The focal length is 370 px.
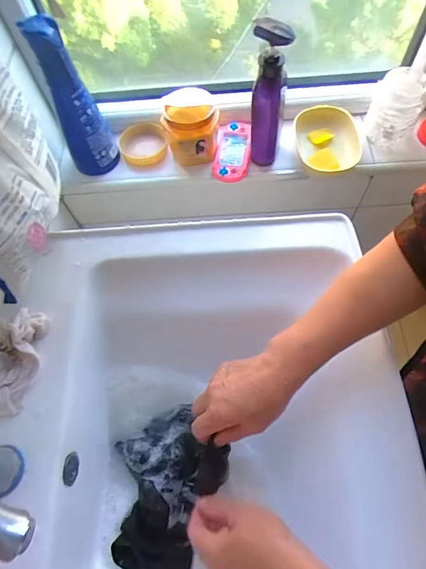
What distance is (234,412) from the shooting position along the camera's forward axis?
37.0 cm

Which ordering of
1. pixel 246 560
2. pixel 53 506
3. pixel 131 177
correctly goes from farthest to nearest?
pixel 131 177 > pixel 53 506 > pixel 246 560

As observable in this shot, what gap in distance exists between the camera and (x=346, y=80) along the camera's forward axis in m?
0.703

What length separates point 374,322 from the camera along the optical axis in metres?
0.360

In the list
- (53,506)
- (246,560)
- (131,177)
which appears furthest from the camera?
(131,177)

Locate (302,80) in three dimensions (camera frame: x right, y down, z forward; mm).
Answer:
(169, -386, 707)

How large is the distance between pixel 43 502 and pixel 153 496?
0.124 meters

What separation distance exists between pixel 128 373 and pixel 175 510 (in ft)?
0.592

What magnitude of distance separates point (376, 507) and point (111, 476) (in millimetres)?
319

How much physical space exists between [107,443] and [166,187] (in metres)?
0.448

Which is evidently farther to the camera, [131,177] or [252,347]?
[131,177]

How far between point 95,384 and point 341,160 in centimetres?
56.3

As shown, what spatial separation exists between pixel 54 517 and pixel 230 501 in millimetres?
181

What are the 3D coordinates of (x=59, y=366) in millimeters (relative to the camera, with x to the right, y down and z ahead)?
(-186, 99, 451)

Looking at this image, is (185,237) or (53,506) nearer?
(53,506)

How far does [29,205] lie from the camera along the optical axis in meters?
0.437

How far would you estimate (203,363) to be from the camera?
0.517 metres

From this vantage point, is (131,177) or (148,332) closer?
(148,332)

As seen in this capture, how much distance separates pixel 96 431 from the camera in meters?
0.477

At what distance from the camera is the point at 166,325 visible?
0.503 metres

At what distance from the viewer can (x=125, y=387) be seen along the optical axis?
0.513 m

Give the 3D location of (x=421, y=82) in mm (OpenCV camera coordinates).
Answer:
(345, -334, 617)

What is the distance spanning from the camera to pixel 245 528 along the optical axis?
0.361m
